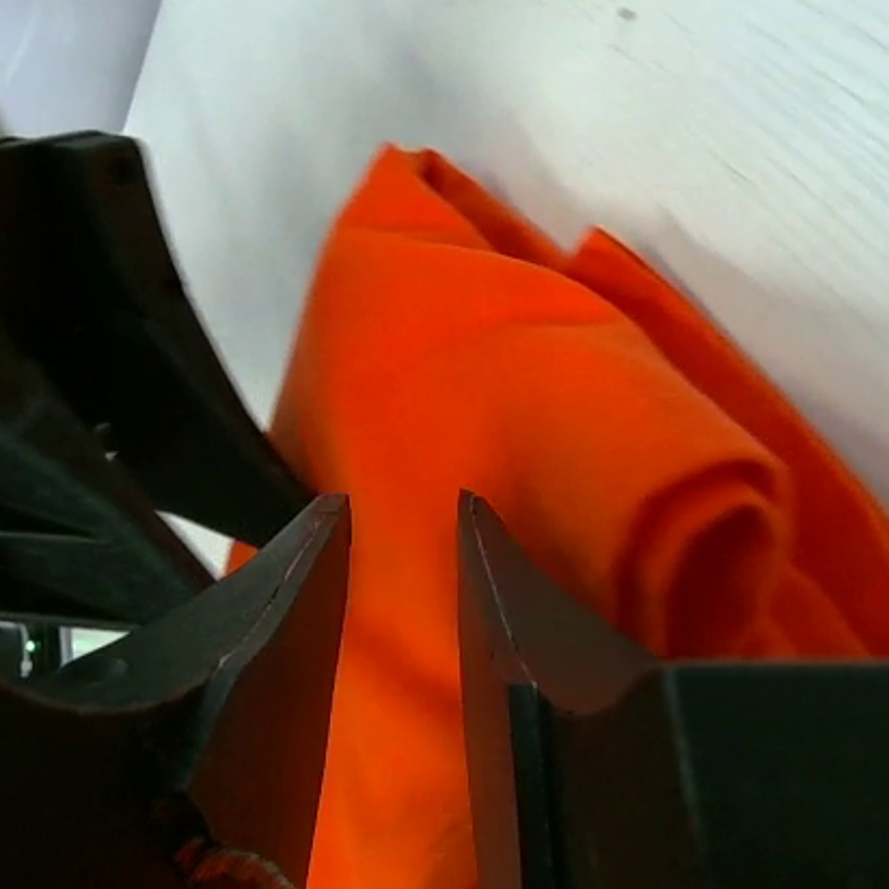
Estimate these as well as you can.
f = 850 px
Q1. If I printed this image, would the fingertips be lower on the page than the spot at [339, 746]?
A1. No.

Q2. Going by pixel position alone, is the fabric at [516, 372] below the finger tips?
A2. No.

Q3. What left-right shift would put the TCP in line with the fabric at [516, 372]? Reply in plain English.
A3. 21 mm to the right to line up with the fabric.

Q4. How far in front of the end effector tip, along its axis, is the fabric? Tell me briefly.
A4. 26 mm along the approach axis.

